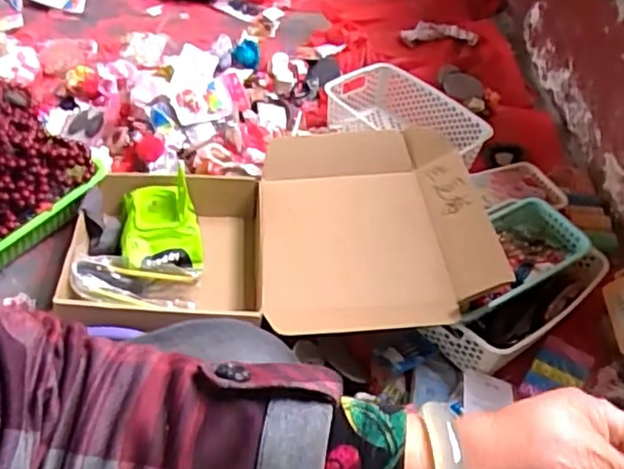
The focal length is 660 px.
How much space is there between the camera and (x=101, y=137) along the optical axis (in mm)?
1238

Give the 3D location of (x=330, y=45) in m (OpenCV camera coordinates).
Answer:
(0.043, -0.433, 1.505)

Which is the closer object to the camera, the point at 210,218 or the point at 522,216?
the point at 522,216

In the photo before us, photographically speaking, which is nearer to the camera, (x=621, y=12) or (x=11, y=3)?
(x=621, y=12)

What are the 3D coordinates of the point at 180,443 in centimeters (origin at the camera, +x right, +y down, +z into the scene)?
(-6.0, 9.5, 29.9)

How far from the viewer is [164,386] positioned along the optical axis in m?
0.320

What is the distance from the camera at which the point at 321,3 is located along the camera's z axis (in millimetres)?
1738

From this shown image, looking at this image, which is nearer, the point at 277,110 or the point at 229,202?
the point at 229,202

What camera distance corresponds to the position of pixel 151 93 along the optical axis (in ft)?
4.123

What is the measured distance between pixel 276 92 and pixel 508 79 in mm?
507

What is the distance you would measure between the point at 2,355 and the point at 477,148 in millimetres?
1056

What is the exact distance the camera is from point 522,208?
101.6 cm

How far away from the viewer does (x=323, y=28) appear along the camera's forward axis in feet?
5.202

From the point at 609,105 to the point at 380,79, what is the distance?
1.427 ft

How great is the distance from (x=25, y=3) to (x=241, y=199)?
100.7cm

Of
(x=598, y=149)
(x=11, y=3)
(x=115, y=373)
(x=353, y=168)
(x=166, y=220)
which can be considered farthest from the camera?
(x=11, y=3)

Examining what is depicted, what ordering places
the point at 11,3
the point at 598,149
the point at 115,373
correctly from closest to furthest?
the point at 115,373 < the point at 598,149 < the point at 11,3

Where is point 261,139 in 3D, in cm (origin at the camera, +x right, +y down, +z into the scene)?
(-9.5, -17.8, 122.3)

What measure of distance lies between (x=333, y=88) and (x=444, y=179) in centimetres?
36.2

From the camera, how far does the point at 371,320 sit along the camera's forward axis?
801 mm

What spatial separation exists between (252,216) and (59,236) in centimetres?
31.9

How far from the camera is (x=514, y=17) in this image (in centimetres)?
167.9

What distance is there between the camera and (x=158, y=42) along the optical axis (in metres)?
1.492
